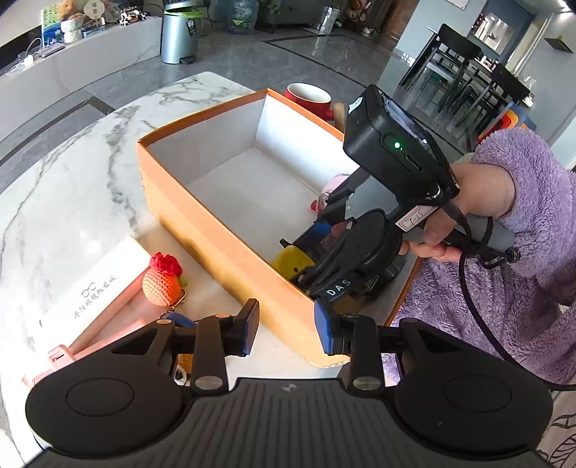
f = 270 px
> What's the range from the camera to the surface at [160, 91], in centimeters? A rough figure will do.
48 centimeters.
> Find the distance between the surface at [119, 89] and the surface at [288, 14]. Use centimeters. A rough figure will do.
207 centimeters.
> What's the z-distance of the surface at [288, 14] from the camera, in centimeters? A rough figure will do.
211 centimeters.
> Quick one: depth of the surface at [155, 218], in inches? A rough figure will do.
13 inches.
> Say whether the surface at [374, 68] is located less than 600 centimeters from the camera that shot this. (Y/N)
Y.
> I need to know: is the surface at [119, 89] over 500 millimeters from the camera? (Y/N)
Y.
